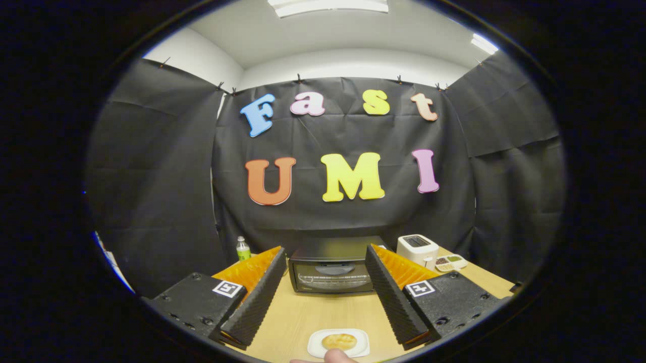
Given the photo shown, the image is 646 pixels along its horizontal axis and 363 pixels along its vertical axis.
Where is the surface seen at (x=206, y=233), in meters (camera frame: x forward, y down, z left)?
(0.760, 0.312, 0.719)

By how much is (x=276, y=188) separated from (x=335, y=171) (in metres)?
0.351

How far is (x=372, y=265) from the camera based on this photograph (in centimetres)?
11.9

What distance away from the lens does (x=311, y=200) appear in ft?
2.904

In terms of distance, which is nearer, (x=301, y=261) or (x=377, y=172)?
(x=301, y=261)

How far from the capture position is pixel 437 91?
0.982 m

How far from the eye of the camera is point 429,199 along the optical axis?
86.5 cm

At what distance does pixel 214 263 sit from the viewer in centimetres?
74.5

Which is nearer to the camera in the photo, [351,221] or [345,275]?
[345,275]

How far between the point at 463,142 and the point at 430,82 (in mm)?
811

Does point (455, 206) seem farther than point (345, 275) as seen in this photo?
Yes

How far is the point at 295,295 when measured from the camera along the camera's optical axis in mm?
458

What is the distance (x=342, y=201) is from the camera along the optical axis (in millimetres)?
884

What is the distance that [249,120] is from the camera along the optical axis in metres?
0.976

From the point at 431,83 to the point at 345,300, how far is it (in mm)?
1962

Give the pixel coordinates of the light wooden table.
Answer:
(313, 315)

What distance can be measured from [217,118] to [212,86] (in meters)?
0.345

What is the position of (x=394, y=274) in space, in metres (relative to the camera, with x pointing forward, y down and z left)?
(0.089, 0.066, -0.045)
